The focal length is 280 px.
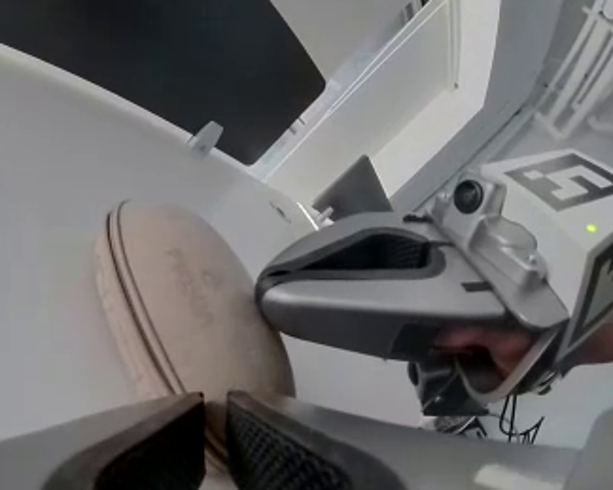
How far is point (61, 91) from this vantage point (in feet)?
0.735

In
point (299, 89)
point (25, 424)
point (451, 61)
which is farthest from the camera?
point (451, 61)

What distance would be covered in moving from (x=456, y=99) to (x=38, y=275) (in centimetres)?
195.8

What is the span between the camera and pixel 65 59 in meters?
0.222

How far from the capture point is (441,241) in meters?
0.159

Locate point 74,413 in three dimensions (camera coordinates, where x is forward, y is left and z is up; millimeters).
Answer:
(78, 88, -69)

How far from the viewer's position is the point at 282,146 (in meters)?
1.077

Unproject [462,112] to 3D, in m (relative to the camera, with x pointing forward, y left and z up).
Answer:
(1.541, -0.905, 0.731)

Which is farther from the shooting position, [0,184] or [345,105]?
[345,105]

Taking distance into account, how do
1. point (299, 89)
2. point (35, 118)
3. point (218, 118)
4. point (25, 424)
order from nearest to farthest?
point (25, 424), point (35, 118), point (218, 118), point (299, 89)

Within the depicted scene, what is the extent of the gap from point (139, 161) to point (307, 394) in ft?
0.942

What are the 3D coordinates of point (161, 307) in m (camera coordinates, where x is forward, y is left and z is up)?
(0.113, 0.063, -0.028)

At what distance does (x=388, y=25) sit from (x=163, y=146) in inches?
35.25

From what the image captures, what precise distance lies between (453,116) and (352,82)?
873 millimetres

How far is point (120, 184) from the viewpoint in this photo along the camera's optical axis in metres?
0.210

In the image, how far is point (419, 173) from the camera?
1.651m

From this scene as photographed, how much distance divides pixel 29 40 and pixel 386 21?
3.168 ft

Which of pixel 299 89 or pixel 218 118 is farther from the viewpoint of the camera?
pixel 299 89

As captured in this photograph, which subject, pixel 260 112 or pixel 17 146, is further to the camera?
pixel 260 112

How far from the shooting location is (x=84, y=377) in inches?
3.59

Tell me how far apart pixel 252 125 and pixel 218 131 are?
7.6 cm

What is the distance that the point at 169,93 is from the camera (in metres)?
0.357

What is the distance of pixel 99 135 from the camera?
0.765 feet
